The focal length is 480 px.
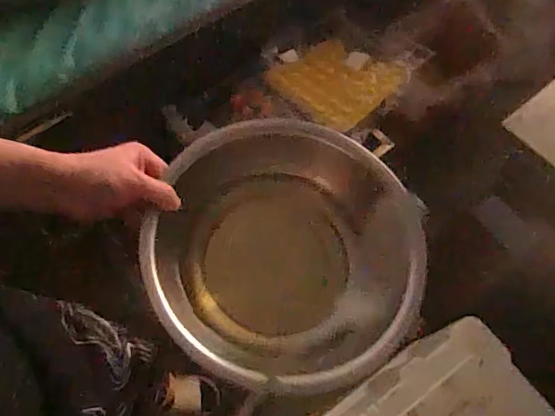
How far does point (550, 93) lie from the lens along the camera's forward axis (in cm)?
73.9

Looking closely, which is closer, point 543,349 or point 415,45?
point 543,349

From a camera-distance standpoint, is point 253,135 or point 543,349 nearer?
point 253,135

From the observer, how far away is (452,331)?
84.7 cm

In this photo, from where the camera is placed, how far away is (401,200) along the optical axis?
54.3cm

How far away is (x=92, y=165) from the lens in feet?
1.460

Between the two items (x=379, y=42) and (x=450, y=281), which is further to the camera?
(x=379, y=42)

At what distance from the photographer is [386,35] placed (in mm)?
1366

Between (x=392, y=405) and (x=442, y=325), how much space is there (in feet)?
0.555

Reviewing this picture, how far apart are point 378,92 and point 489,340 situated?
2.382 ft

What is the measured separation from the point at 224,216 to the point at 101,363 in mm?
262

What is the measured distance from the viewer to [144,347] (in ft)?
2.536

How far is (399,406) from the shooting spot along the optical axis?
79.2 centimetres

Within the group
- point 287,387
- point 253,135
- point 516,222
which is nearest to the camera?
point 287,387

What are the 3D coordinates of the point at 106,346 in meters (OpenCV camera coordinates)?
(-0.233, 0.188, 0.653)

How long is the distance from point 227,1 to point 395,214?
2.467 feet

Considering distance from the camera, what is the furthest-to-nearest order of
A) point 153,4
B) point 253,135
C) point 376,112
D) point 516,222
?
point 376,112 > point 153,4 > point 516,222 > point 253,135

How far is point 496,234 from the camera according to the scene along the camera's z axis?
0.810 meters

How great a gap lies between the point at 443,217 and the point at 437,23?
766 mm

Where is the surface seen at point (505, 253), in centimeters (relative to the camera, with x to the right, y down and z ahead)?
(36.7, 7.2, 81.5)

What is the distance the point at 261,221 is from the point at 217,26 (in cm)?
77.9

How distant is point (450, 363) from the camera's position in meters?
0.826

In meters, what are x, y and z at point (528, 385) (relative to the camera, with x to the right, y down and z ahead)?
(0.392, 0.278, 0.805)
